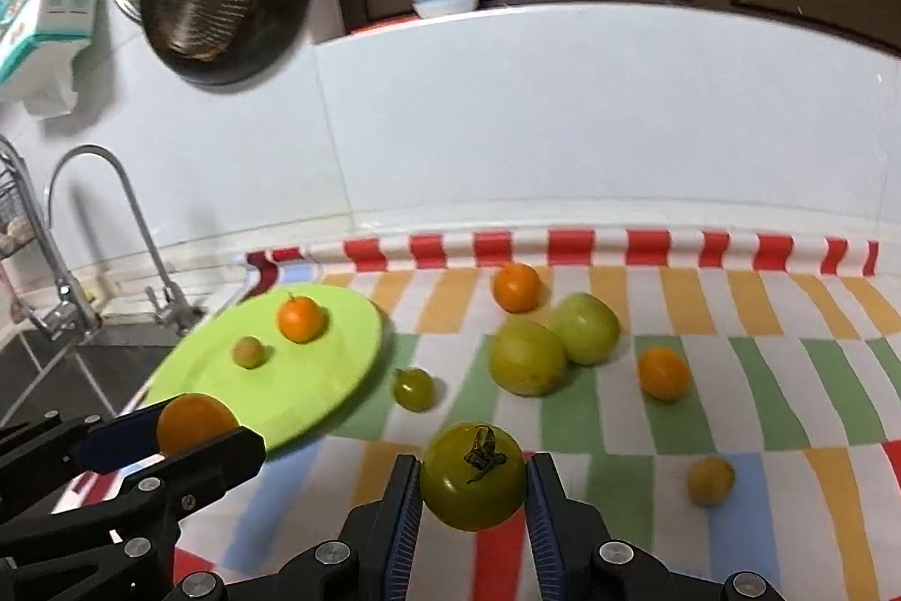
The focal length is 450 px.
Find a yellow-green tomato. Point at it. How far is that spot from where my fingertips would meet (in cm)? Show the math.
Where the fingertips would meet: pixel (475, 470), depth ≈ 12.9 cm
Yellow-green tomato: pixel (472, 468), depth ≈ 11.0 cm
Forward = object depth − fingertip depth = 11.0 − 12.9 = -1.9 cm
Right of the fingertips ≈ -0.1 cm
Down from the fingertips ≈ -0.6 cm
Straight-line distance = √(forward² + right² + down²) = √((-1.9)² + (-0.1)² + (-0.6)²) = 2.0 cm
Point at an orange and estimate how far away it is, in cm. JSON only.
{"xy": [190, 421], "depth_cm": 13.5}
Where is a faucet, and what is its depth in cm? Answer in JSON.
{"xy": [173, 311], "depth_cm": 45.0}
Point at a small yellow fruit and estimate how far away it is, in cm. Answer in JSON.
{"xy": [709, 477], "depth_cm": 20.4}
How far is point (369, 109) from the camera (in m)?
0.386
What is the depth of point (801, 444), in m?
0.226
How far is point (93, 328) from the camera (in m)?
0.536
